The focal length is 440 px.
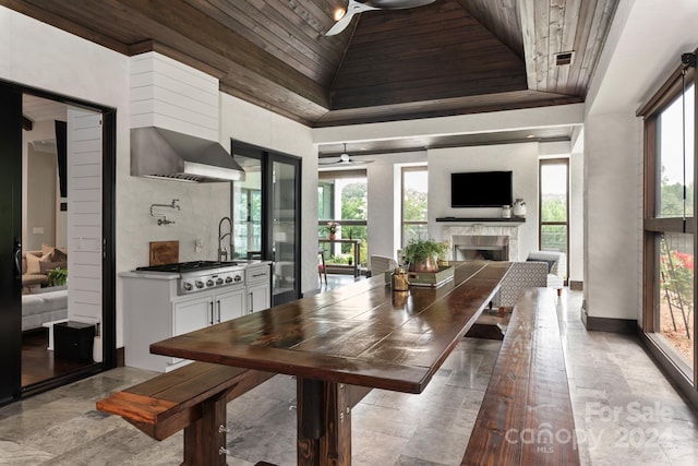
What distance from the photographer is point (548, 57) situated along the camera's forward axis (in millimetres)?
4316

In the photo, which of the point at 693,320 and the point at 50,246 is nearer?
the point at 693,320

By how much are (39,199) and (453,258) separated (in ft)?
25.3

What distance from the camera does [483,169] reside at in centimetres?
859

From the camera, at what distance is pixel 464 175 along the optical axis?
869cm

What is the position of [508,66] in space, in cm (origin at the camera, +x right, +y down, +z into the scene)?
(194, -203, 536)

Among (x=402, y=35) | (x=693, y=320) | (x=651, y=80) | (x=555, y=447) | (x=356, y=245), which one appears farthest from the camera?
(x=356, y=245)

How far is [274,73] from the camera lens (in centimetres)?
510

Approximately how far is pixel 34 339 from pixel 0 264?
2.08 meters

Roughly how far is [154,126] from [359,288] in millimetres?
2360

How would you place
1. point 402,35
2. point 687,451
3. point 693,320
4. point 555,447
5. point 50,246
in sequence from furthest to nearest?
point 50,246, point 402,35, point 693,320, point 687,451, point 555,447

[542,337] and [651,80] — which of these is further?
[651,80]

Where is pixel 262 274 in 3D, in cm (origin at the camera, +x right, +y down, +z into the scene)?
(-95, 45, 484)

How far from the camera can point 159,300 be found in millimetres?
3621

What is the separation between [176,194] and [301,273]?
9.20ft

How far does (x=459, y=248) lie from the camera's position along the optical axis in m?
8.92

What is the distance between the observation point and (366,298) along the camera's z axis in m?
2.55

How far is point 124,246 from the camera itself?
382 cm

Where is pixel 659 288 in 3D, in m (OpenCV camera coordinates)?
(3.06, 0.55, 4.34)

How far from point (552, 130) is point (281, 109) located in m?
4.53

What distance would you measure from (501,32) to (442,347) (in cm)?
460

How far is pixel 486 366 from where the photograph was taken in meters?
3.82

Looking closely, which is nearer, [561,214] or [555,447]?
[555,447]
